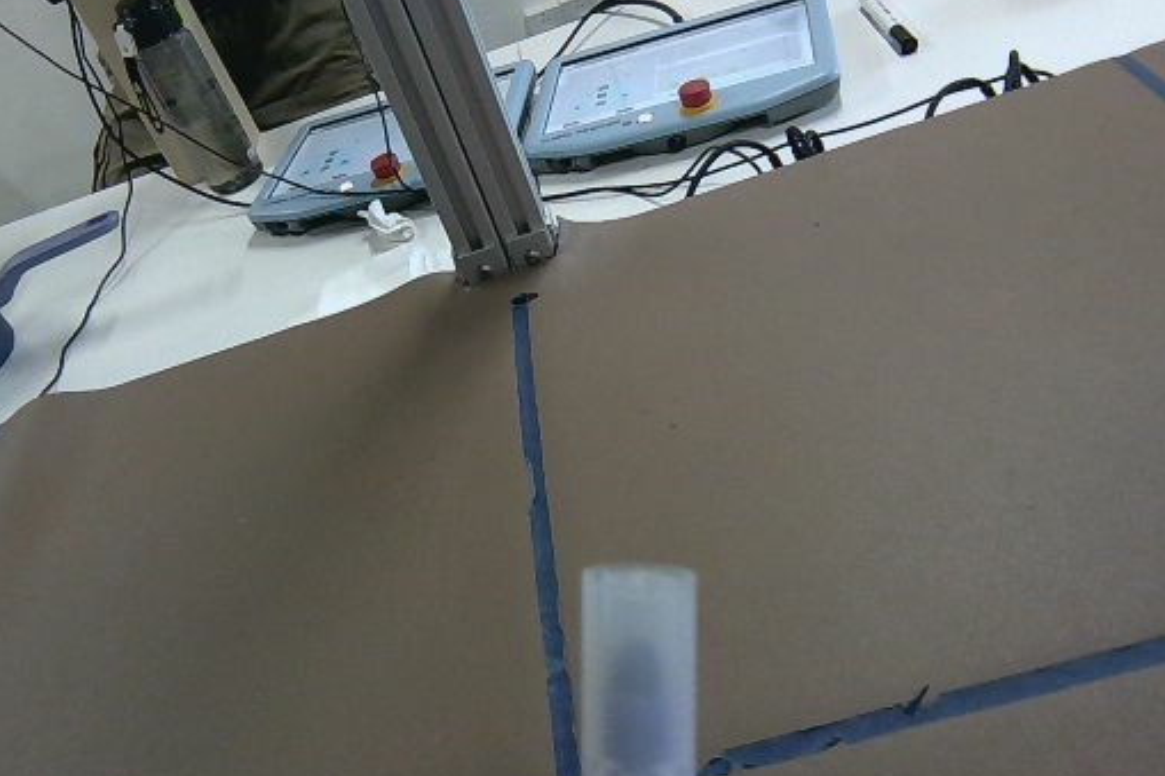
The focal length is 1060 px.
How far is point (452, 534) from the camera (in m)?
0.526
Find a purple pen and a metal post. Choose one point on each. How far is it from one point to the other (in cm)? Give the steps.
Purple pen: pixel (637, 733), depth ~ 13.4 cm
Metal post: pixel (410, 46), depth ~ 59.8 cm
Offset across the image ~ 24.2 cm
Depth offset = 59.8 - 13.4 = 46.4 cm
Straight-line distance = sqrt(offset across the image**2 + depth offset**2) = sqrt(24.2**2 + 46.4**2) = 52.3 cm
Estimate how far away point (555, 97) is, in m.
1.084
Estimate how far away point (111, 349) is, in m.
1.035
